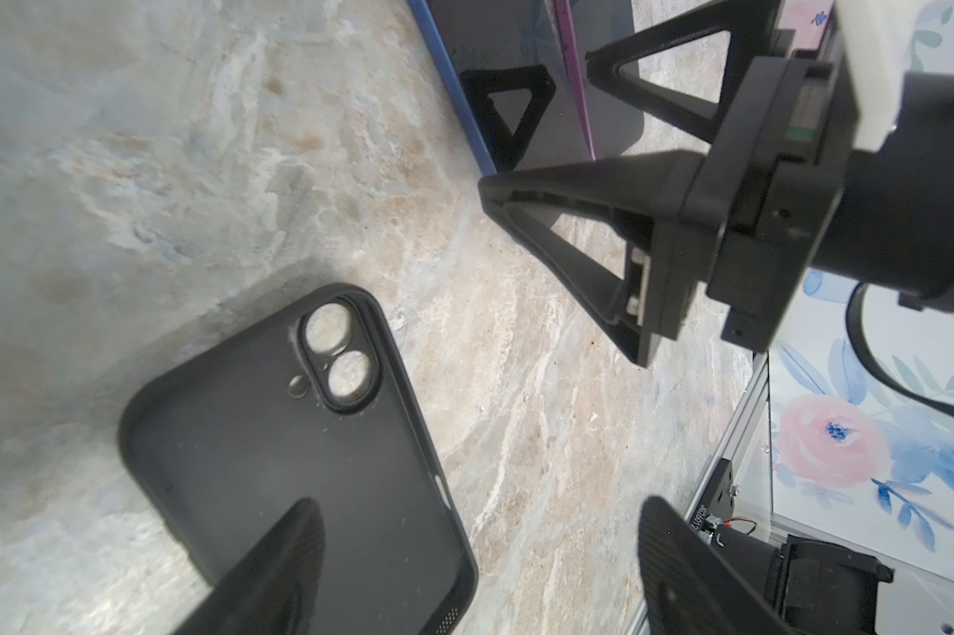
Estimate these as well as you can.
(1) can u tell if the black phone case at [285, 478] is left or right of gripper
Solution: left
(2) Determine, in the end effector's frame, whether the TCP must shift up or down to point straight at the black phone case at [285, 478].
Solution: down
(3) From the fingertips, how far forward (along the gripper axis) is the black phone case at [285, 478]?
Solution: 0.037 meters
